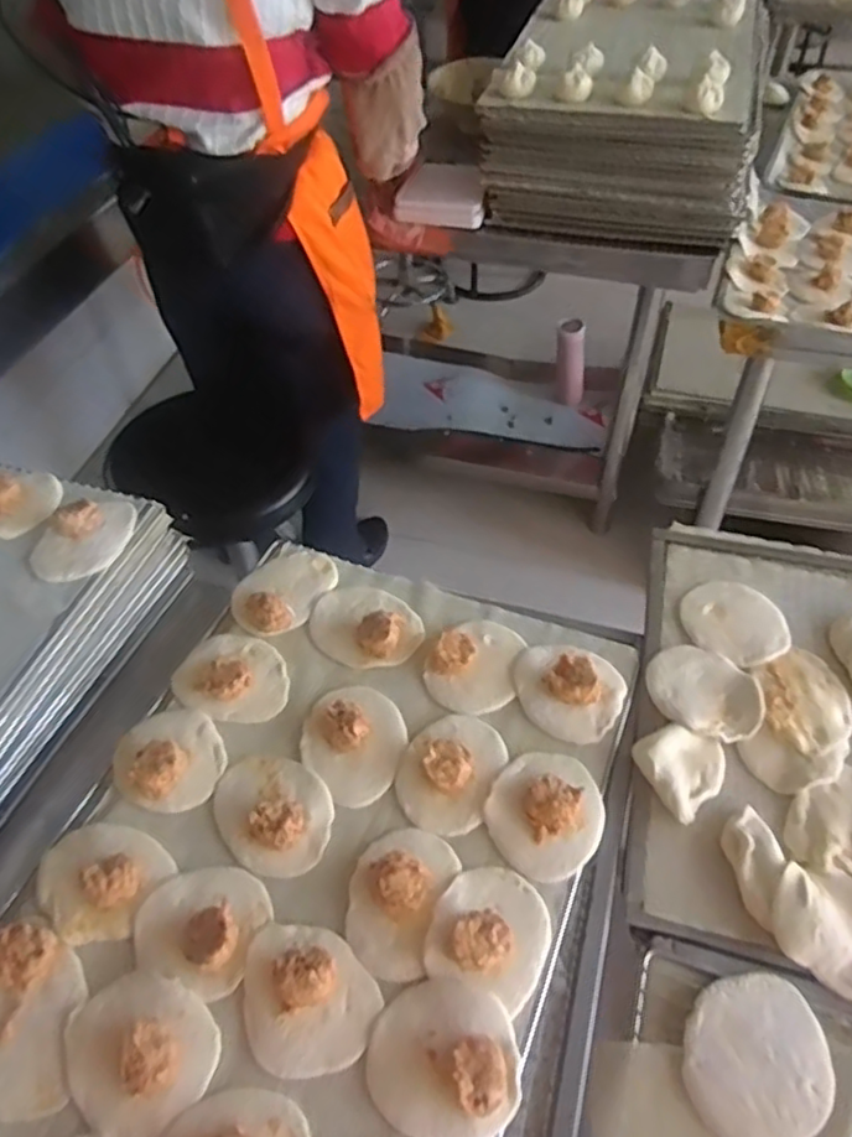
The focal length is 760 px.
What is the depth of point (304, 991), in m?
0.508
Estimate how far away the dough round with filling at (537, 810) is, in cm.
60.7
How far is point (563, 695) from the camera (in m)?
0.663
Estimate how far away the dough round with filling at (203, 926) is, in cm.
55.5
